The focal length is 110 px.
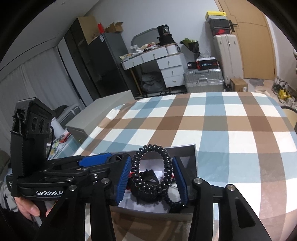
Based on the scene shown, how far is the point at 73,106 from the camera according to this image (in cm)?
148.7

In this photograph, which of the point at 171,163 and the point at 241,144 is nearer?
the point at 171,163

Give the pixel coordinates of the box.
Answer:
[193,159]

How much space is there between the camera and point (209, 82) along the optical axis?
1.11 meters

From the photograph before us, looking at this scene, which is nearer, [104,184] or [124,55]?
[104,184]

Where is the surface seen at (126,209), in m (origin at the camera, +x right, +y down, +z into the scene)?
(-0.028, 0.091, 0.105)

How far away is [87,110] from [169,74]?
1.26m

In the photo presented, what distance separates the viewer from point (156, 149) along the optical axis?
0.14m

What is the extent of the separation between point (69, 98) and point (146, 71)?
2.36 meters

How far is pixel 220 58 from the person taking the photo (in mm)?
1026

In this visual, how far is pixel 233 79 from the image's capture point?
101.9 cm

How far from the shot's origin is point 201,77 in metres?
1.12

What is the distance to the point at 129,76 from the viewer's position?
1.90m

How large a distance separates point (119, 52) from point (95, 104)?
5.047 feet

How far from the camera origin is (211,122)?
0.26 metres

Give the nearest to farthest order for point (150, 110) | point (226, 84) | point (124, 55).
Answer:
point (150, 110), point (226, 84), point (124, 55)

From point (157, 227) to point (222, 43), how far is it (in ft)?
5.23

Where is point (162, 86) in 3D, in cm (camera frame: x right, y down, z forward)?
(16.8, -70.3, 177.6)
